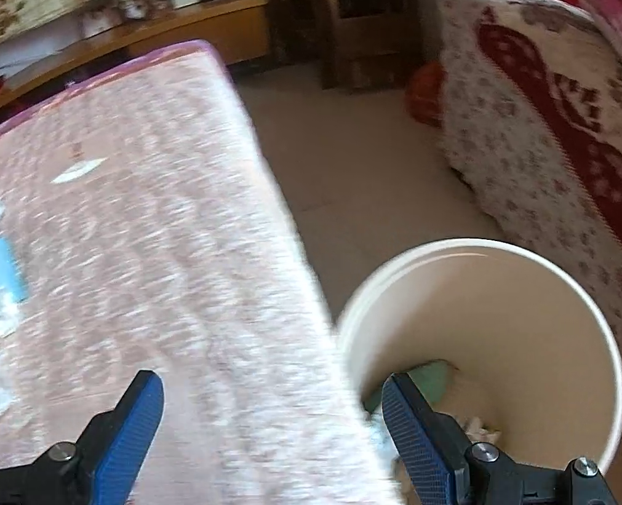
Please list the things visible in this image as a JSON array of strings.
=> ["robot gripper", "table with a textured covering", "small white scrap", "light blue object", "cream bin with contents", "floor", "patterned fabric", "wooden furniture", "red object on the floor"]
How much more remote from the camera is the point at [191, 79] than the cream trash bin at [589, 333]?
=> 0.212 metres
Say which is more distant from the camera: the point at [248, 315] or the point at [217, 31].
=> The point at [217, 31]
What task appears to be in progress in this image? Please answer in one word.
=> Cleaning
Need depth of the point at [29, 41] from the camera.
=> 1.128 metres
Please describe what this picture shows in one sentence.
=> Two blue-padded gripper fingers are positioned above a table with a shiny, textured covering and beside an open cream bin, with patterned fabric and wooden furniture in the background.
